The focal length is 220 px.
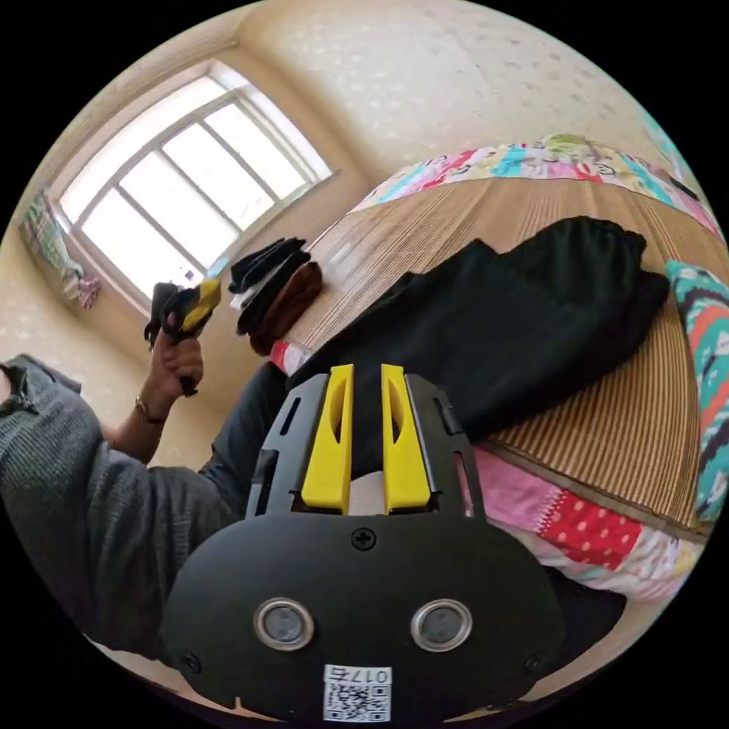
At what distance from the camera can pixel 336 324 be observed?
48.4 cm

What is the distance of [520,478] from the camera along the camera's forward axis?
0.163 meters

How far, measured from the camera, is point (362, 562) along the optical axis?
3.7 centimetres

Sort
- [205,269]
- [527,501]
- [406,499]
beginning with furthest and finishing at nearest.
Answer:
[205,269]
[527,501]
[406,499]

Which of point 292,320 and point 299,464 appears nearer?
point 299,464

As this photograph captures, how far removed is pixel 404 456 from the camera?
0.070 meters

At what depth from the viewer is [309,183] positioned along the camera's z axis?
1.640 metres

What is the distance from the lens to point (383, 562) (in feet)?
0.123

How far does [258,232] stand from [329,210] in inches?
26.50

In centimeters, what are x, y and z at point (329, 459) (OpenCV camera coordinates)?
(-1.2, 3.2, 6.9)

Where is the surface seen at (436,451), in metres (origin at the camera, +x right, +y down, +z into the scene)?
(0.026, 0.031, 0.071)

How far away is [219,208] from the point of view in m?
1.313

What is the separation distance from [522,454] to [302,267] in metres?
0.708

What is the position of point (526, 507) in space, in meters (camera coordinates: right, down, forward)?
(0.162, 0.139, 0.148)

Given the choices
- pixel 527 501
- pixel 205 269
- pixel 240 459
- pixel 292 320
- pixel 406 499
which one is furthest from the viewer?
pixel 205 269

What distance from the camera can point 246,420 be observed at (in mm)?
507

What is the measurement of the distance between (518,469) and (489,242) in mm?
407

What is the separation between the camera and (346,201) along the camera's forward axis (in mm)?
1747

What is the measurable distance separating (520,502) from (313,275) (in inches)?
28.55

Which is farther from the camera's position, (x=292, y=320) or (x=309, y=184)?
(x=309, y=184)

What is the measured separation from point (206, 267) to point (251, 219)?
56.5 centimetres

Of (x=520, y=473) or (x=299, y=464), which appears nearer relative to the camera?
(x=299, y=464)

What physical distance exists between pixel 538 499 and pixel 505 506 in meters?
0.036
